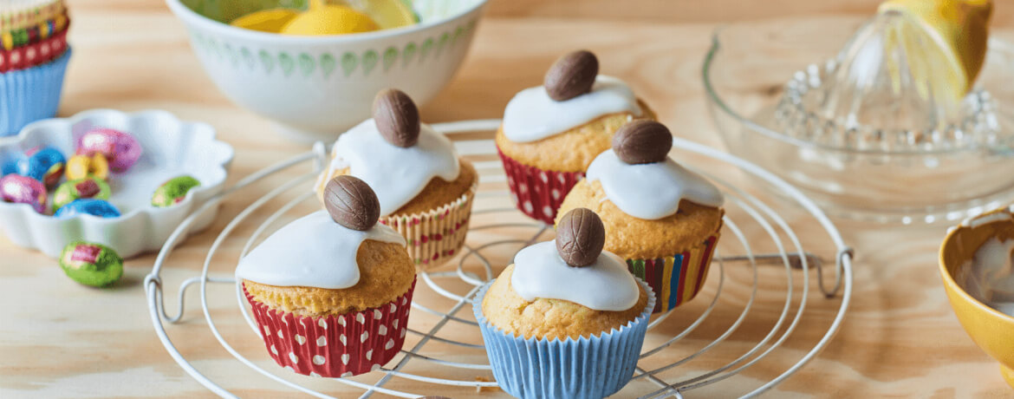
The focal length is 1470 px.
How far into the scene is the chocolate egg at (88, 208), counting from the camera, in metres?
Approximately 0.688m.

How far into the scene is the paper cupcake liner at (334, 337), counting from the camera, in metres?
Approximately 0.591m.

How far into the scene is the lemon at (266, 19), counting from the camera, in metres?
Approximately 0.793m.

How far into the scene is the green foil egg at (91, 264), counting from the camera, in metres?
Approximately 0.656m.

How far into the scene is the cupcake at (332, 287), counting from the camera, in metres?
Approximately 0.578m.

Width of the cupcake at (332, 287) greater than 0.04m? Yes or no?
Yes.

